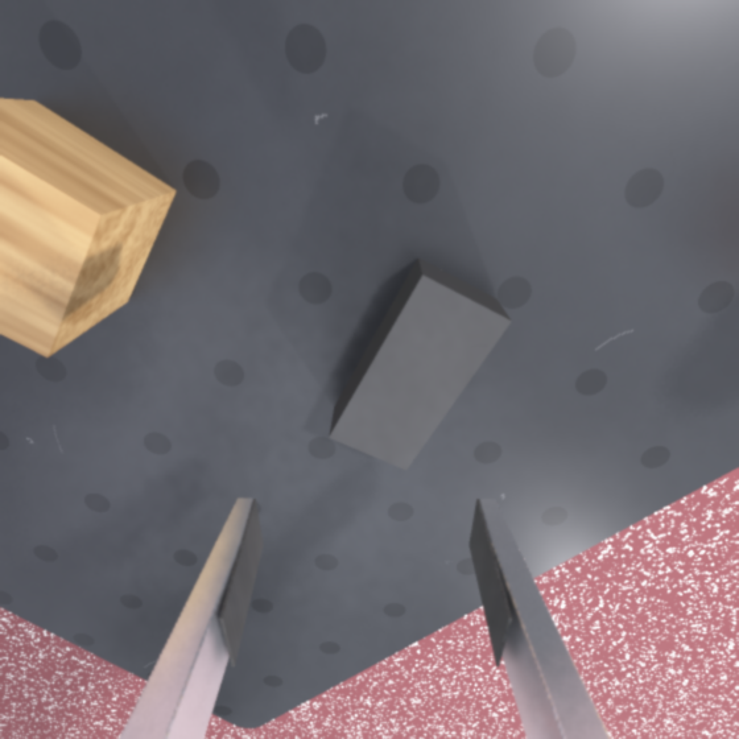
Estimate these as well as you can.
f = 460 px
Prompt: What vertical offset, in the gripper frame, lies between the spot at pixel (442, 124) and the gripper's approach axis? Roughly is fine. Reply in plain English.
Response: On the wrist cam picture, the spot at pixel (442, 124) is away from where the fingers aim, vertically, by 4 inches up.

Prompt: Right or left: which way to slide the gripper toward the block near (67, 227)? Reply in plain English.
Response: The block near (67, 227) is positioned to the gripper's left.

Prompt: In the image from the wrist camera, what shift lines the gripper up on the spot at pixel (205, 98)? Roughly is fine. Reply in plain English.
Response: You point straight at the spot at pixel (205, 98) after moving 2 inches to the left and 4 inches up.

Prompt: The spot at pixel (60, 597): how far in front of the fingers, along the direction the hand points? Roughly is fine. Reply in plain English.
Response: Along the gripper's pointing direction, the spot at pixel (60, 597) lies ahead of the fingertips by 2 inches.

